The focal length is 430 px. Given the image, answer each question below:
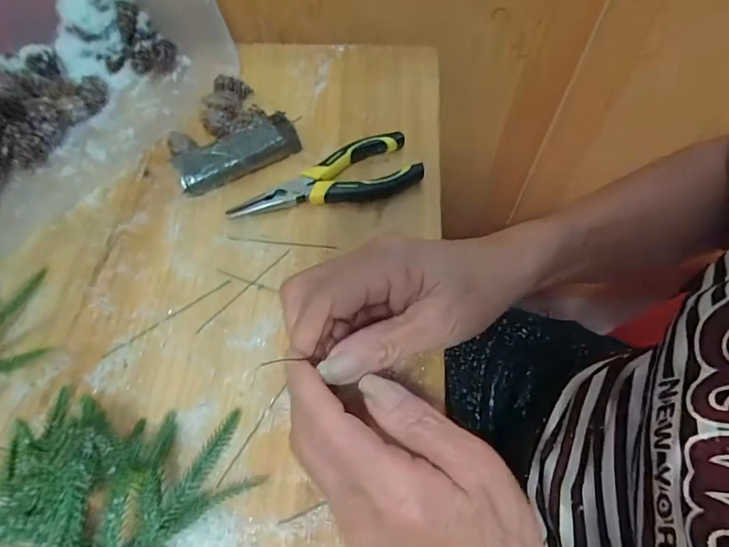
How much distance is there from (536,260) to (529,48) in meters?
0.40

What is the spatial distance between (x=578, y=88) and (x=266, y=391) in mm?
530

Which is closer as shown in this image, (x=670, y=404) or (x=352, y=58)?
(x=670, y=404)

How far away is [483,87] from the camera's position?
22.38 inches

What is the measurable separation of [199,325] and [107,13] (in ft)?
1.12

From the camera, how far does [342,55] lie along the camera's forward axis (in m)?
0.45

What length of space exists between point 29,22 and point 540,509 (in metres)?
0.66

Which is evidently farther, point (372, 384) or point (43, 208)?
point (43, 208)

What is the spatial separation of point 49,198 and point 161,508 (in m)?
0.28

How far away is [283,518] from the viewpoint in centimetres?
24.9

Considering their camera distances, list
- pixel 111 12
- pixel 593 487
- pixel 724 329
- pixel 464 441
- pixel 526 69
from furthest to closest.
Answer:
pixel 526 69, pixel 111 12, pixel 593 487, pixel 724 329, pixel 464 441

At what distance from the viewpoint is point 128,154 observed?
1.276 feet

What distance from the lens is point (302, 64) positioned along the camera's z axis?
0.45 m

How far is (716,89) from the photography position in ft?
1.76

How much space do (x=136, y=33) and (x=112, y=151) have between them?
0.14 metres

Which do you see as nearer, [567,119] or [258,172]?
[258,172]

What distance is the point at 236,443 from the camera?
0.884 ft

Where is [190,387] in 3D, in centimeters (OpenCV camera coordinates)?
(-11.6, 7.6, 28.8)

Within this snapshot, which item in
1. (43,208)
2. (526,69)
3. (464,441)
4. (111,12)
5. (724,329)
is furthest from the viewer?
(526,69)

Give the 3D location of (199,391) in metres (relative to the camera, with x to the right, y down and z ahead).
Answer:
(-0.109, 0.078, 0.286)

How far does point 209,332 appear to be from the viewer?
307 mm

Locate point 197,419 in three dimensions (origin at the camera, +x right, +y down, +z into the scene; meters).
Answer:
(-0.107, 0.093, 0.276)

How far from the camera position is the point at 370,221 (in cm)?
35.1
